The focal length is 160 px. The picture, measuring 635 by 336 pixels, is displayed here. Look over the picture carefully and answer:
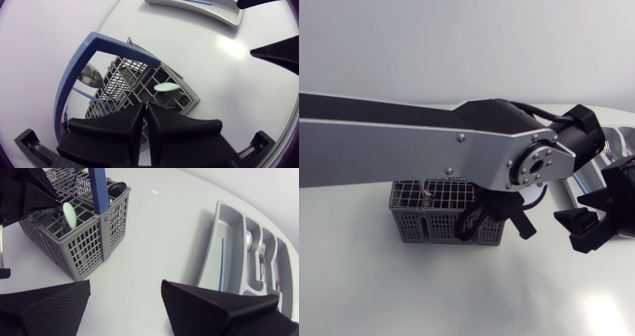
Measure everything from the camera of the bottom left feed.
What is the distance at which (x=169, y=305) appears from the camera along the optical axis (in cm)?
10.0

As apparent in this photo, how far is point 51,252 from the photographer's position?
8.30 inches

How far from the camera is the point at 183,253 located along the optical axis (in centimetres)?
32.9

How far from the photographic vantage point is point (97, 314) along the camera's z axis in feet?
0.733

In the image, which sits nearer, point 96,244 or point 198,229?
point 96,244

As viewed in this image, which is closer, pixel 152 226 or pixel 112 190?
pixel 112 190

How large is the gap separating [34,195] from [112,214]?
0.123 metres

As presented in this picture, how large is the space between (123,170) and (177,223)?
12.76 inches

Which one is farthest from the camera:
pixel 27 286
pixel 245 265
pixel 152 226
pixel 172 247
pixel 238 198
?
pixel 238 198

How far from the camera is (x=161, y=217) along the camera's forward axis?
38.8cm

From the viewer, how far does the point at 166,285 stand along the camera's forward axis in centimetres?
10.7

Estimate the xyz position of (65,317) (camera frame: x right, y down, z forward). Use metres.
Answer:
(-0.044, 0.036, 0.070)

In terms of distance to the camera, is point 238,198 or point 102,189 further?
point 238,198

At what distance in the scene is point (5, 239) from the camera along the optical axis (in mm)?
261

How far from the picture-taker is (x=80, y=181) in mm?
240

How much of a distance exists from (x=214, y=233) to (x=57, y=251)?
28.8 centimetres

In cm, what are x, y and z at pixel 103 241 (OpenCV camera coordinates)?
(-7.0, -1.6, 23.2)

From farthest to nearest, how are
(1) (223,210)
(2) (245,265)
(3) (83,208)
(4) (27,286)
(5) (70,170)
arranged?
1. (1) (223,210)
2. (2) (245,265)
3. (5) (70,170)
4. (4) (27,286)
5. (3) (83,208)

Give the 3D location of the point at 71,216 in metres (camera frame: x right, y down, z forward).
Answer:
(-0.086, -0.040, 0.154)

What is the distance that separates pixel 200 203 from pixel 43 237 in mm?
444

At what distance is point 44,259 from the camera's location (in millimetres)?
258

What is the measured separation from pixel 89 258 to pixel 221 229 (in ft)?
1.141

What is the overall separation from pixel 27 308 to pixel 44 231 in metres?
0.150
